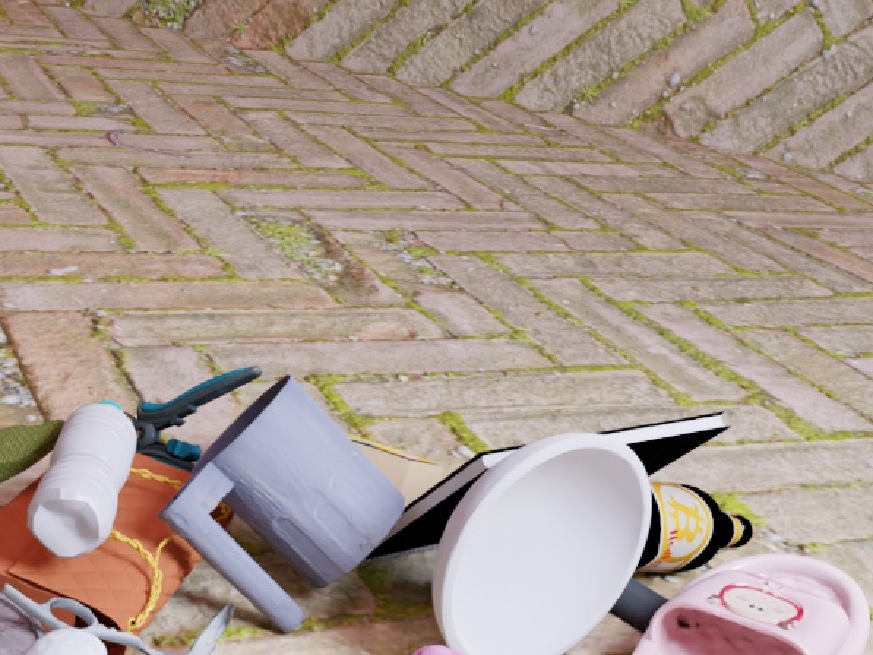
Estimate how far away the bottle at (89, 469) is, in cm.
75.1
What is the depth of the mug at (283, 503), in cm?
79.4
